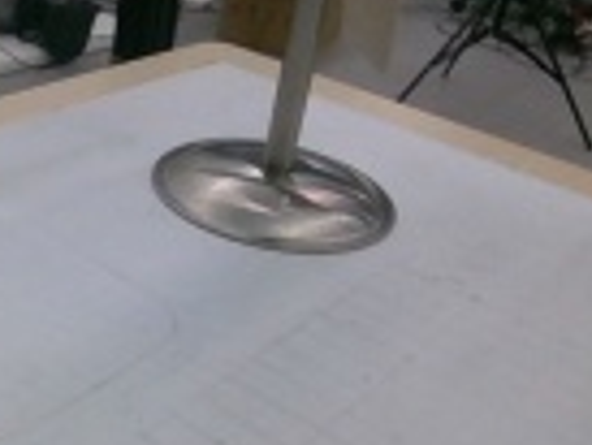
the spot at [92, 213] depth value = 52.1 centimetres
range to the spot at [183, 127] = 66.4 centimetres
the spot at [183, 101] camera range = 70.4 centimetres
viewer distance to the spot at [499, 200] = 65.2 centimetres
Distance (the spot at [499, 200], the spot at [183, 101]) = 23.2 centimetres
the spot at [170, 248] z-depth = 50.6 centimetres
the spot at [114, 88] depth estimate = 70.2 centimetres
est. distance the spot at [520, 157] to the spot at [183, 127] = 25.5 centimetres
